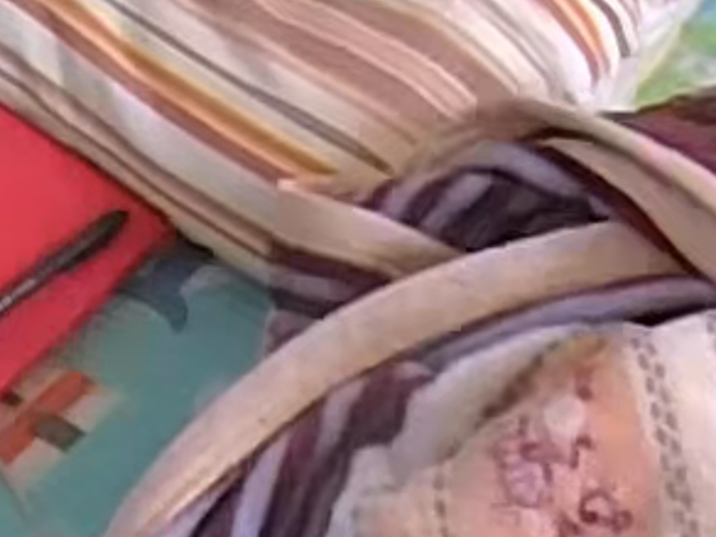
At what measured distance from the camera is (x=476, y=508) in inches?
24.49

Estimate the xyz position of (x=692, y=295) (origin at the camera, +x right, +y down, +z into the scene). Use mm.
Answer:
(137, 11, 660)

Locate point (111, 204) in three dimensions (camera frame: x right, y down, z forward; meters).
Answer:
(-0.134, -0.035, 0.849)

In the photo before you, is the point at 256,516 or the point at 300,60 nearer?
the point at 256,516

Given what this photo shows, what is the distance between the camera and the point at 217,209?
33.00 inches

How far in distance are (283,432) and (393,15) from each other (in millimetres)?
283

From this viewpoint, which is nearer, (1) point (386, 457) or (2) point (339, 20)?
(1) point (386, 457)

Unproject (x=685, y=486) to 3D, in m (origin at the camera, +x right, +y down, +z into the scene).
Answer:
(0.123, 0.082, 0.607)

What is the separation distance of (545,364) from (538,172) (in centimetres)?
9.9

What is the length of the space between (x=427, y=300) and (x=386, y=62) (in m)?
0.194

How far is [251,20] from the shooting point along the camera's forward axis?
34.19 inches

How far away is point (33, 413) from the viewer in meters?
0.786

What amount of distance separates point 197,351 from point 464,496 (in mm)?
231

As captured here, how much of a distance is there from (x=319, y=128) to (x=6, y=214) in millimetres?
174

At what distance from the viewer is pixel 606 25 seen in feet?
3.034

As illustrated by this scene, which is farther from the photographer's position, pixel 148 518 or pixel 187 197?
pixel 187 197

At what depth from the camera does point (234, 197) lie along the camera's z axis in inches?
32.64

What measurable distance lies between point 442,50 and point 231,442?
0.909 ft

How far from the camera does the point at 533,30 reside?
89.3 cm

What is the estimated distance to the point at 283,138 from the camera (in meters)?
0.832
